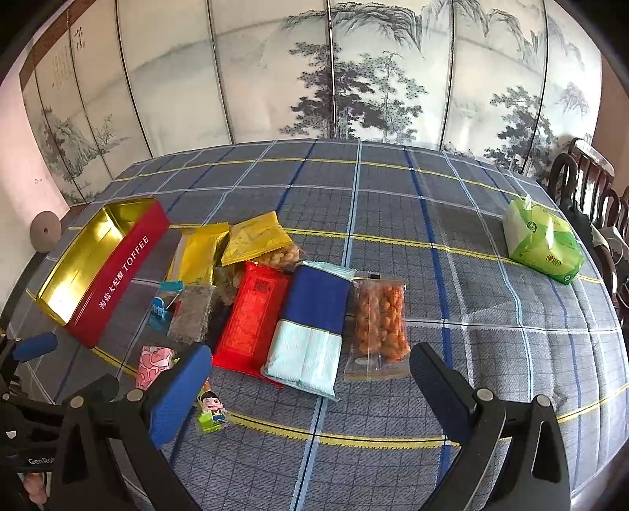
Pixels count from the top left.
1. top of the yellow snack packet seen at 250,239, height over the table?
Measured up from the table, the highest point of the yellow snack packet seen at 250,239 is at 31 mm.
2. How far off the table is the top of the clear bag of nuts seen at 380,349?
Measured up from the table, the highest point of the clear bag of nuts seen at 380,349 is at 19 mm.
